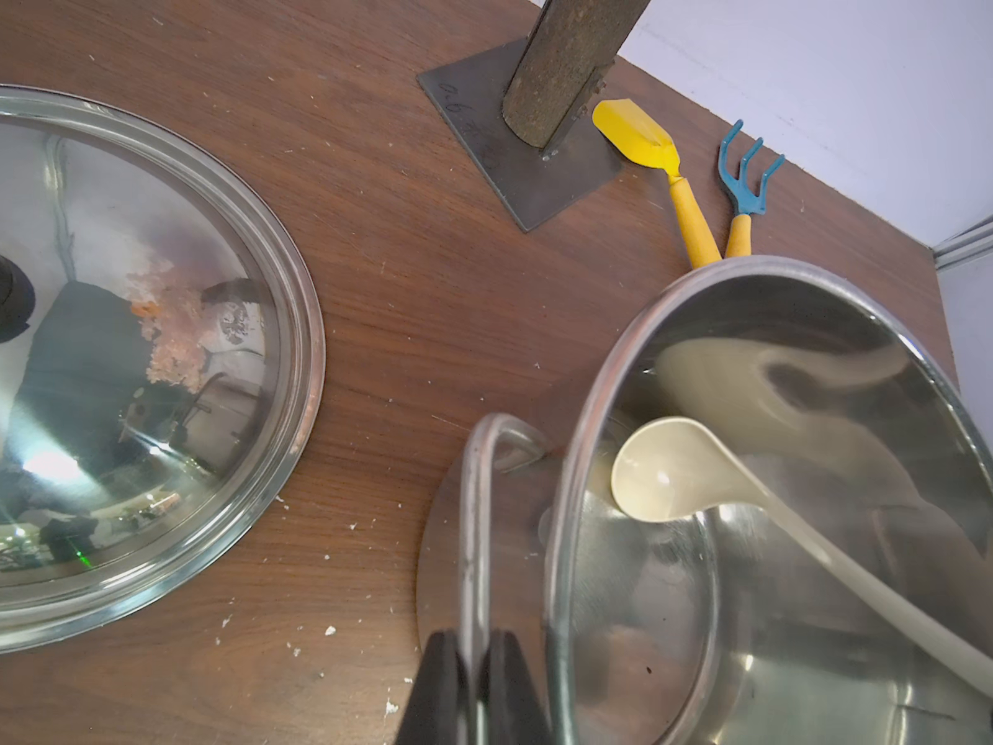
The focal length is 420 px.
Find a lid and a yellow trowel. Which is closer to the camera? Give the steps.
Lid: pixel (287, 361), depth ~ 25.8 cm
Yellow trowel: pixel (641, 138), depth ~ 40.9 cm
Depths: 25.8 < 40.9
Closer to the camera: lid
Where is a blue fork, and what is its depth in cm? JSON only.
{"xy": [739, 185], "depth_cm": 49.0}
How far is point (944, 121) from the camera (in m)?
0.513
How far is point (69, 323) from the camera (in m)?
0.217
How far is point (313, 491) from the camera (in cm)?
25.0
